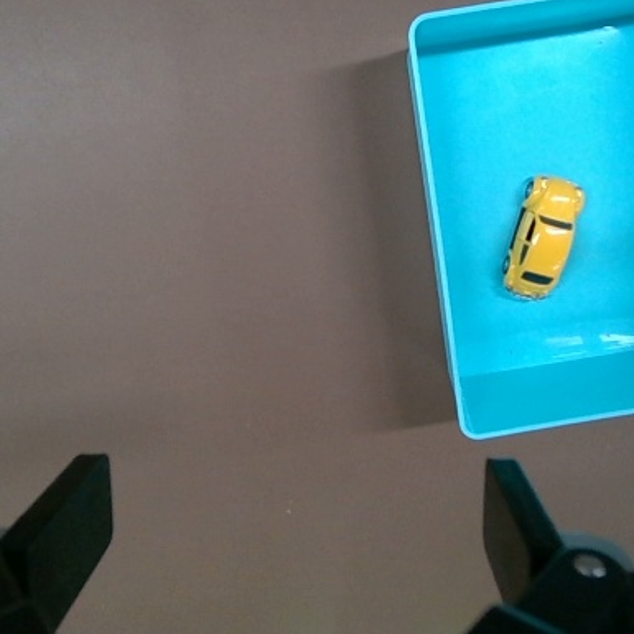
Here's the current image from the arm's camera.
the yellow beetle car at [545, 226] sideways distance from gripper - right: 18.2 cm
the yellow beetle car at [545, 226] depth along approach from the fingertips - 37.6 cm
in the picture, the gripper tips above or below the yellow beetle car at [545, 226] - below
